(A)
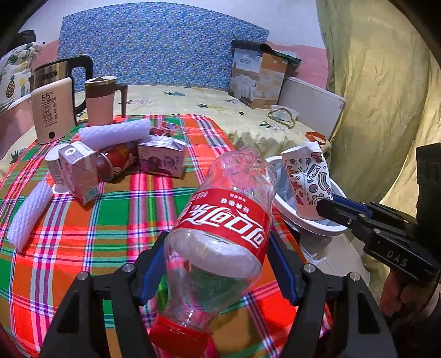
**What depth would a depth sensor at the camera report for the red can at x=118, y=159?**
Roughly 21.1cm.

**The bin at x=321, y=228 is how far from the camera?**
Close to 23.7cm.

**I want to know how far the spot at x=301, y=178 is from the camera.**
The spot at x=301, y=178 sits about 15.9cm away.

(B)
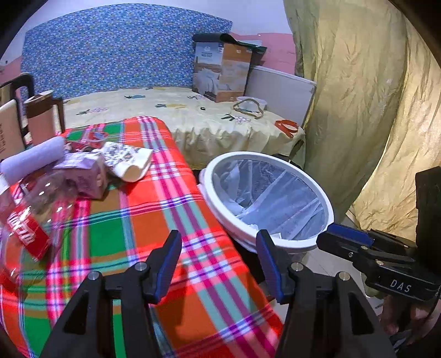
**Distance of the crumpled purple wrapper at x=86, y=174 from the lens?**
About 15.4cm.

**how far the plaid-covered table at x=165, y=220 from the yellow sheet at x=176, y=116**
Roughly 64.0cm.

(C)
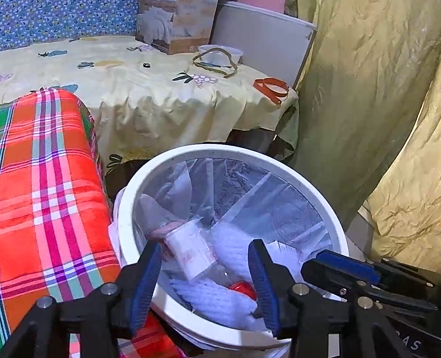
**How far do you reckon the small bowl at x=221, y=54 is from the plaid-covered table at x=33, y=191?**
Approximately 103.9cm.

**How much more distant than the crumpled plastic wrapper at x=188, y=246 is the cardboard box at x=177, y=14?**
72.4cm farther.

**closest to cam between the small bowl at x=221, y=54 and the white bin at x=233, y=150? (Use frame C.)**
The closer one is the white bin.

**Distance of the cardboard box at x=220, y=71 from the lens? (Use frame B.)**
101.3cm from the camera.

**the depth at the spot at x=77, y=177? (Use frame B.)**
Roughly 15.4cm from the viewpoint.

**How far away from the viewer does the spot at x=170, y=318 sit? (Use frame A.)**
Around 6.7cm.

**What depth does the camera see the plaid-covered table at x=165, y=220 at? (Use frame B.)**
It's 18.7cm away.

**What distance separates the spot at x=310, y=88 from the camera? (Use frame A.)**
Depth: 101.8cm.

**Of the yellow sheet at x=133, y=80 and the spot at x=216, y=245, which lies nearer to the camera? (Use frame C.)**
The spot at x=216, y=245 sits closer.

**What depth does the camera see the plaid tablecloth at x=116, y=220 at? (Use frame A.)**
It's 17.9cm away.

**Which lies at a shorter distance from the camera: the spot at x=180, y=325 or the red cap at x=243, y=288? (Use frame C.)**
Pretty sure it's the spot at x=180, y=325.

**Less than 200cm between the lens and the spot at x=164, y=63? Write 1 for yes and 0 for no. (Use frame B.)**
1

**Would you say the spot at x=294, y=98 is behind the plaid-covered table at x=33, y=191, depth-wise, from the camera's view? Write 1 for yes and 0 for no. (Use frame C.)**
1

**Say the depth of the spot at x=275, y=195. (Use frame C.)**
Around 31.2cm.

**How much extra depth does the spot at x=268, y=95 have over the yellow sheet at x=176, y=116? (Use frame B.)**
Something like 43.9cm.

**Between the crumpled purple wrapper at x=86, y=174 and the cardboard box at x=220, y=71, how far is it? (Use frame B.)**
They're about 120.9cm apart.

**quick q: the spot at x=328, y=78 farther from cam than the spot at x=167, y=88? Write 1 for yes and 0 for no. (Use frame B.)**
0

